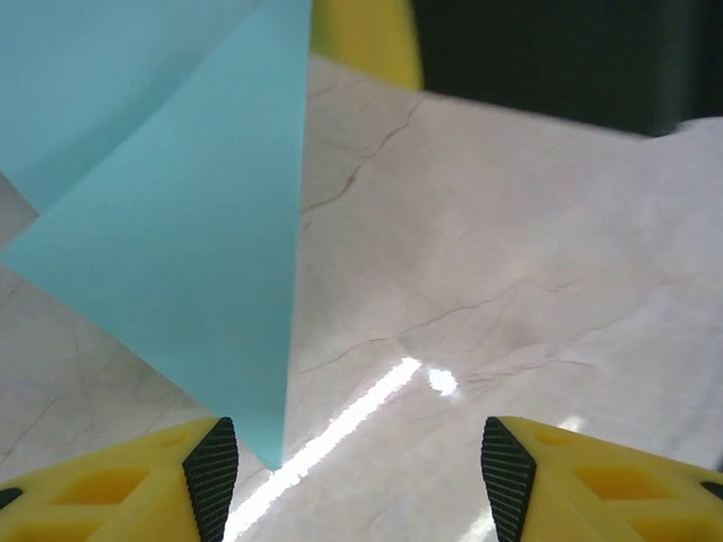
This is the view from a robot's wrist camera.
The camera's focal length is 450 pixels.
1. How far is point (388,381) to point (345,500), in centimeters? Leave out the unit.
4.3
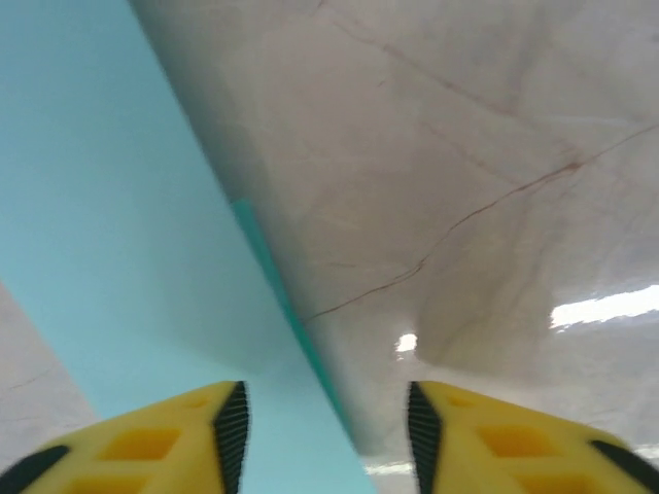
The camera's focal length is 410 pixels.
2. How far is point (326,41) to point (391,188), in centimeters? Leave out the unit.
3.3
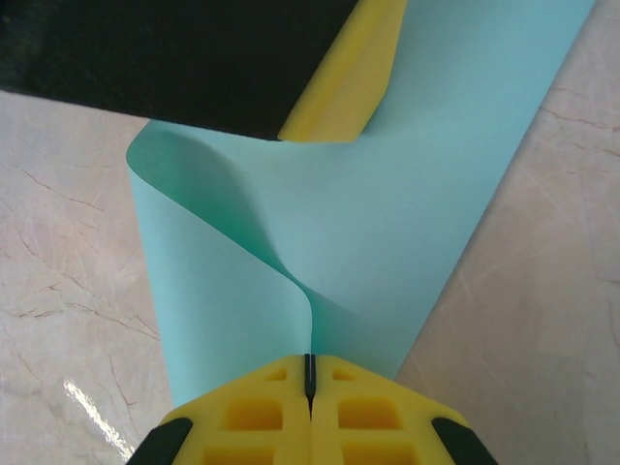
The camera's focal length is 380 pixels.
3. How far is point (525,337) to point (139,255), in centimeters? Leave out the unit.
10.7
